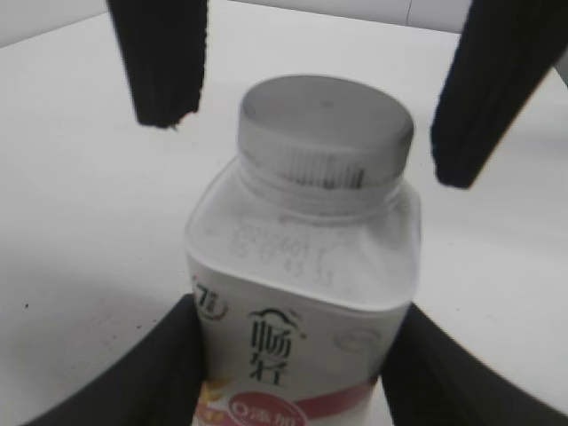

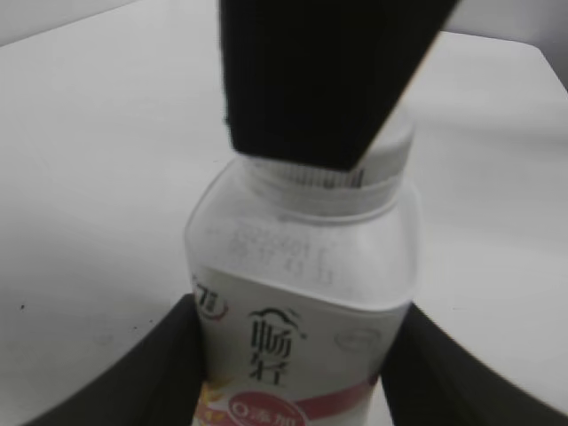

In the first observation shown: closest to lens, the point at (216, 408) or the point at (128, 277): point at (216, 408)
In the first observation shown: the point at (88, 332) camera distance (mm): 181
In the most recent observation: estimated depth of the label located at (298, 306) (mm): 85
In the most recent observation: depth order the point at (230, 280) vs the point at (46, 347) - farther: point at (46, 347)
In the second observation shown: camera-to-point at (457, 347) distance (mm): 89
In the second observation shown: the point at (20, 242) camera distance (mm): 222
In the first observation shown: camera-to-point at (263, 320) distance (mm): 87
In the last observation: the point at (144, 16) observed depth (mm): 615
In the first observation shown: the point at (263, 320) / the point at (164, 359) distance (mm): 21
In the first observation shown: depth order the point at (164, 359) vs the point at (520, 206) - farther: point at (520, 206)
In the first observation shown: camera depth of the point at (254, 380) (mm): 98
